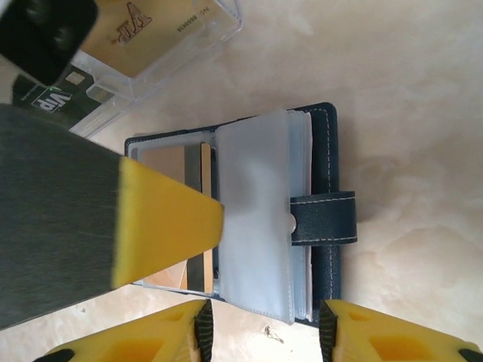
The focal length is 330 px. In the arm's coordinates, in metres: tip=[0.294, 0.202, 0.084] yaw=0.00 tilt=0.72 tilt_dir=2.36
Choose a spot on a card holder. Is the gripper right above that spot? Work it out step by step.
Card holder: at (306, 280)
Spot straight below the gripper: (337, 275)
Offset right in the image: about -0.013 m
Offset up in the image: about -0.003 m
Image right, in the arm's axes = (cos(yaw), sin(yaw)) = (cos(0.00), sin(0.00)) = (1.000, 0.000)
Image up, in the arm's axes = (-sin(yaw), cos(yaw)) = (0.000, 1.000)
Move = offset right * image right + offset up * image up = -0.013 * (1.000, 0.000) + (-0.003) * (0.000, 1.000) = (-0.013, -0.003) m
New position = tip + move = (0.294, 0.202) + (-0.013, -0.003) = (0.281, 0.199) m
Length of the move = sqrt((-0.013)^2 + (-0.003)^2) = 0.013 m
Lined up (within 0.02 m)? 0.013 < 0.02, so yes
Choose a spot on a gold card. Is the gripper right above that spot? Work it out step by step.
Gold card: at (141, 24)
Spot straight below the gripper: (337, 275)
Offset right in the image: about -0.113 m
Offset up in the image: about 0.139 m
Image right, in the arm's axes = (cos(yaw), sin(yaw)) = (cos(0.00), sin(0.00)) = (1.000, 0.000)
Image up, in the arm's axes = (-sin(yaw), cos(yaw)) = (0.000, 1.000)
Move = offset right * image right + offset up * image up = -0.113 * (1.000, 0.000) + 0.139 * (0.000, 1.000) = (-0.113, 0.139) m
New position = tip + move = (0.294, 0.202) + (-0.113, 0.139) = (0.181, 0.341) m
Length of the move = sqrt((-0.113)^2 + 0.139^2) = 0.179 m
Lined up (within 0.02 m)? 0.179 >= 0.02, so no
